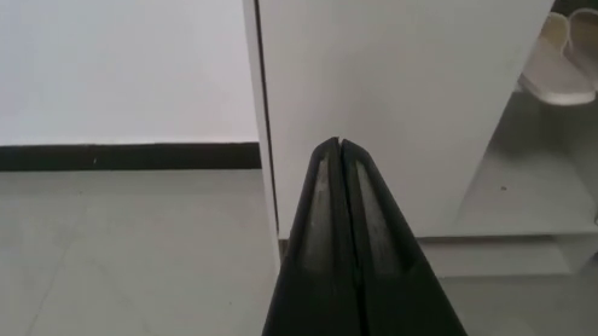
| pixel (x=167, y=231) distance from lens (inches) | 29 |
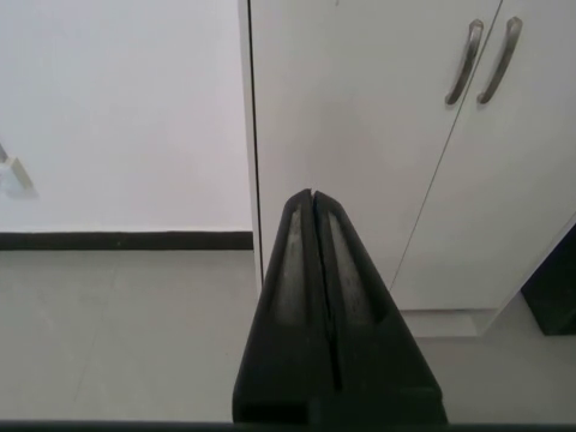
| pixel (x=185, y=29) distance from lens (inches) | 26 |
